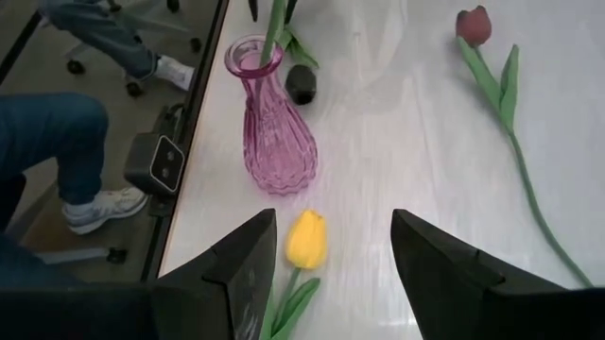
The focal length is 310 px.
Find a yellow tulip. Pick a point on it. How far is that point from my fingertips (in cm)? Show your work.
Where the fingertips would meet: pixel (336, 224), depth ≈ 10.9 cm
Yellow tulip: pixel (307, 237), depth ≈ 25.2 cm
Ahead = object depth - fingertip depth = 25.2 - 10.9 = 14.3 cm
Right of the fingertips ≈ -1.0 cm
Down from the fingertips ≈ 3.5 cm
Straight-line distance = sqrt(ahead^2 + right^2 + down^2) = sqrt(14.3^2 + (-1.0)^2 + 3.5^2) = 14.8 cm
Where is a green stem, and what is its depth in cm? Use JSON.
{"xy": [546, 231], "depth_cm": 26.5}
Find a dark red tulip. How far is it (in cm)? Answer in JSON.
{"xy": [474, 24], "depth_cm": 35.2}
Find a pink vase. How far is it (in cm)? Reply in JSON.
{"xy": [280, 147], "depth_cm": 24.9}
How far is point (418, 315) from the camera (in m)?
0.087
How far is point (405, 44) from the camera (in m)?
0.389
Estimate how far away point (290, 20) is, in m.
0.428
